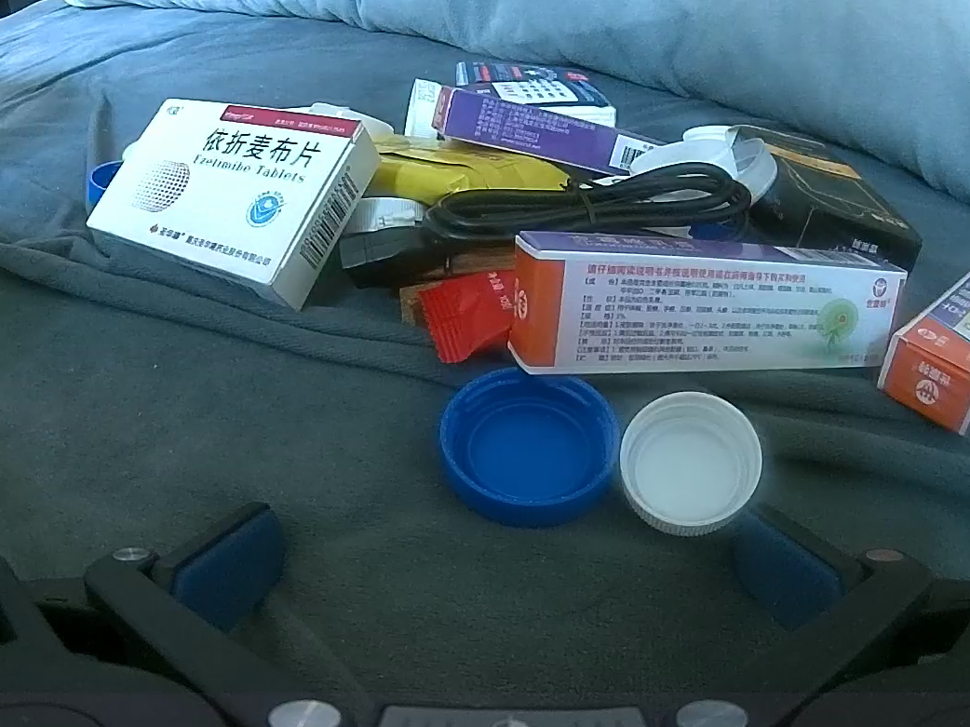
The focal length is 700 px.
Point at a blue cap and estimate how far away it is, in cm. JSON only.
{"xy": [529, 448], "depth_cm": 15.4}
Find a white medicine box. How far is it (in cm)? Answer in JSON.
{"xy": [235, 201], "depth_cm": 19.8}
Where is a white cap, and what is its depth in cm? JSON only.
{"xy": [690, 461], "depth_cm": 14.4}
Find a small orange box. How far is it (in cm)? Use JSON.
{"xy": [960, 344], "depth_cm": 15.9}
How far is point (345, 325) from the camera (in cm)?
18.9
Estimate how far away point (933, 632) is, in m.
0.072
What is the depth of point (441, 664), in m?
0.120
